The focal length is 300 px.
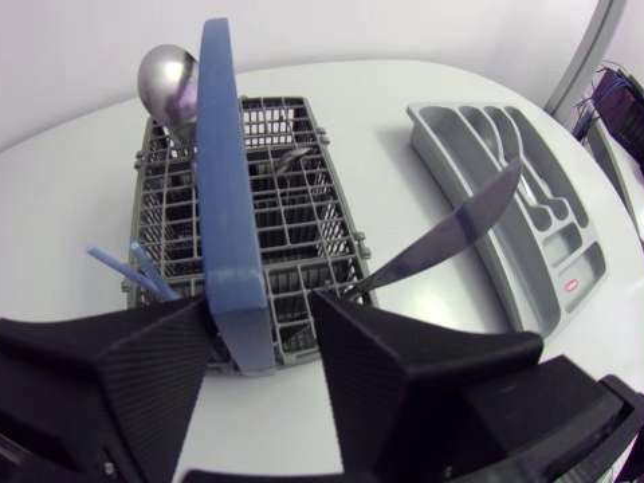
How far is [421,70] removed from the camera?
55.2cm

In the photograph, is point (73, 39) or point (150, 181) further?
point (73, 39)

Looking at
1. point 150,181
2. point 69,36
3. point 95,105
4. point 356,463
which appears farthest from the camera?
point 95,105

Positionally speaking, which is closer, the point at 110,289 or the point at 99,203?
the point at 110,289

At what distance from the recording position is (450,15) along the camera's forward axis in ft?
1.659

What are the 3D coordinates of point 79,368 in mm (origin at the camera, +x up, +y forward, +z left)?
(-22, 34, 38)

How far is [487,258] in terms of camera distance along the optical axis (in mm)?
326

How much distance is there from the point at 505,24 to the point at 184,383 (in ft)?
3.176

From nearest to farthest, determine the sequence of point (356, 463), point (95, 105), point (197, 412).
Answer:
point (356, 463)
point (197, 412)
point (95, 105)

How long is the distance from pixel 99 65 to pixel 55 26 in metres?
0.113

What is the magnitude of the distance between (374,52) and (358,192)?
389mm

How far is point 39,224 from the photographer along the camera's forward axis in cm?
27.4

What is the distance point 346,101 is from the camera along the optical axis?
1.487 ft

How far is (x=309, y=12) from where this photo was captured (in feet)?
1.373

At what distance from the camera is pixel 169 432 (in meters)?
0.062

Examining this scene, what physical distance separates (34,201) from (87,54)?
0.819ft

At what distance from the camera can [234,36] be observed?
1.341ft

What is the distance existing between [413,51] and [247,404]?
2.369 ft

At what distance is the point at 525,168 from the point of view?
42.1 cm

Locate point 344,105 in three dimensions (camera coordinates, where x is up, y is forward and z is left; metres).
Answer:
(0.213, 0.447, -0.040)

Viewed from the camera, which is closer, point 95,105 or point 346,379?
point 346,379

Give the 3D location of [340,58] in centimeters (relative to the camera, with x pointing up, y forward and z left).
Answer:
(36.5, 53.2, -4.7)

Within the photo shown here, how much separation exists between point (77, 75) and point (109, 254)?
1.083 feet
